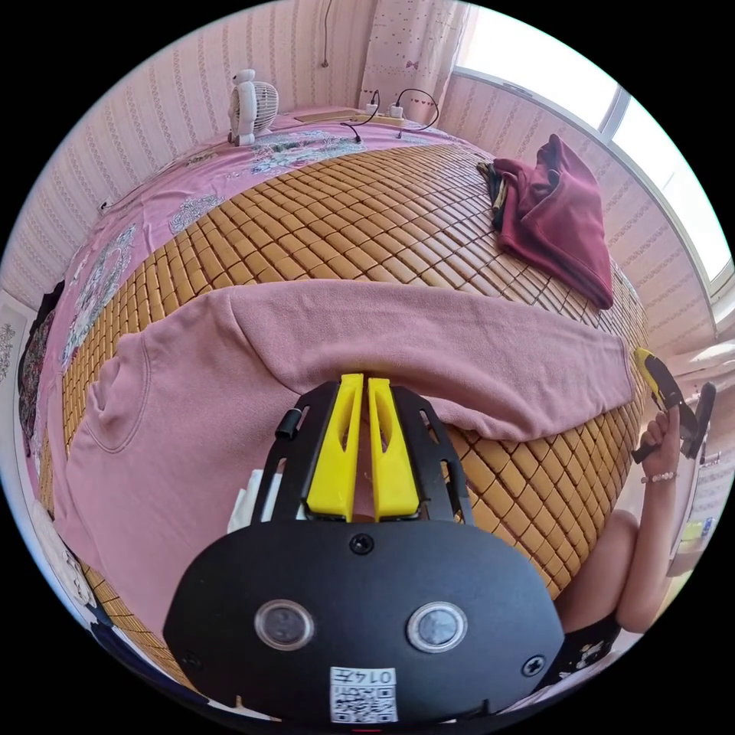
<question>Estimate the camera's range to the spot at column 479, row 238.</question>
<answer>25.9 centimetres.</answer>
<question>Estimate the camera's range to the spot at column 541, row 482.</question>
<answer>16.9 centimetres.</answer>
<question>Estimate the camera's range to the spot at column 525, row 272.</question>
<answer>24.9 centimetres.</answer>
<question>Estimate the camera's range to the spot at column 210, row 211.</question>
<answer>24.7 centimetres.</answer>
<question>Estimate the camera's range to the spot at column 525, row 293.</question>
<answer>23.5 centimetres.</answer>
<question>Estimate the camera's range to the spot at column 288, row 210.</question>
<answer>24.8 centimetres.</answer>
